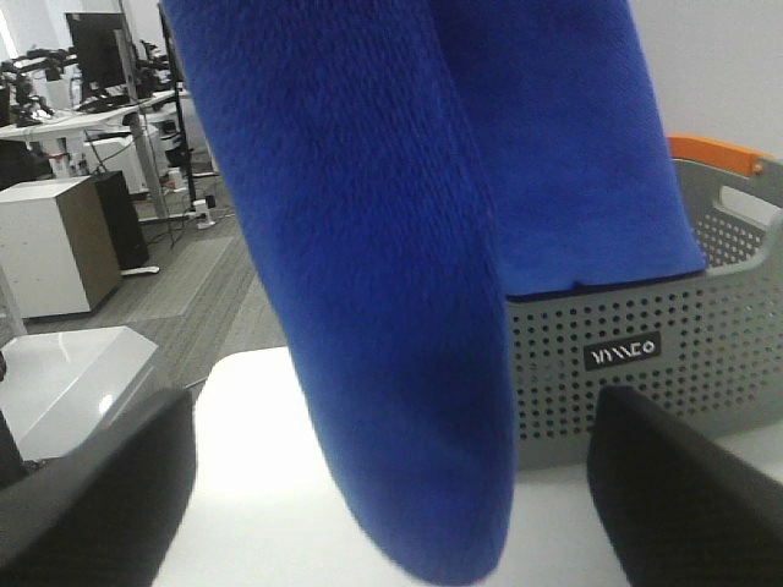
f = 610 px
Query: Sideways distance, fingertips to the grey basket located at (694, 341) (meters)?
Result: 0.222 right
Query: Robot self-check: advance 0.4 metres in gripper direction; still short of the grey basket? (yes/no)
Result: No.
